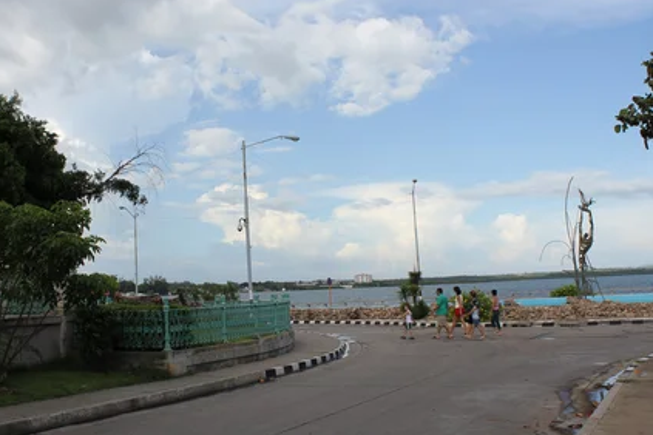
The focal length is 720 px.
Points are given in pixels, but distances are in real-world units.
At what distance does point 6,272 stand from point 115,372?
11.9 ft

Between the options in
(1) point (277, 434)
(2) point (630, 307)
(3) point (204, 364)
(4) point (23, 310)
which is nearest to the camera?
(1) point (277, 434)

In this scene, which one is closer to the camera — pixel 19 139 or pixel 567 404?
pixel 567 404

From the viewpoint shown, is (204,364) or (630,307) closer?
(204,364)

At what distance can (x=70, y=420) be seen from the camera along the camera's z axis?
10.5 meters

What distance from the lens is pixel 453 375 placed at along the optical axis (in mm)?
14604

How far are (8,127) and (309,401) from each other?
35.5ft

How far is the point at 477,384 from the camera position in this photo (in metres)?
13.1

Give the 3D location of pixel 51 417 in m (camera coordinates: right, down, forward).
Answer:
(-3.95, 2.87, 10.11)

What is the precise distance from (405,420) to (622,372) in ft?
20.8

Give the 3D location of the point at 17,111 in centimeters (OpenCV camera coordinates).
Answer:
(-805, -276, 1842)

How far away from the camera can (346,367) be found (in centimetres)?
1691

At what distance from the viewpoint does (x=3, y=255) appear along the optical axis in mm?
11955

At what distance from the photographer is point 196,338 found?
15.9 m

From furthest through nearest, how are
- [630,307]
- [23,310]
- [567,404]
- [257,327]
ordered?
[630,307] > [257,327] > [23,310] > [567,404]

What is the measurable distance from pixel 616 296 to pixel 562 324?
20816 millimetres

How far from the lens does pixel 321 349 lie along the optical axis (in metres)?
20.9

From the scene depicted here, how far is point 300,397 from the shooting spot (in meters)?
12.4

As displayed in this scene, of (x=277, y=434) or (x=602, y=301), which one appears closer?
(x=277, y=434)

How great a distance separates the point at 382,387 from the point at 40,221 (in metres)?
6.63

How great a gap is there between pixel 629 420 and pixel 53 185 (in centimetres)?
1525

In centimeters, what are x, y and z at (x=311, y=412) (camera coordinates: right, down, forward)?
(-23, 292, 1068)

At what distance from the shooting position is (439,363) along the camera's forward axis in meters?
17.0
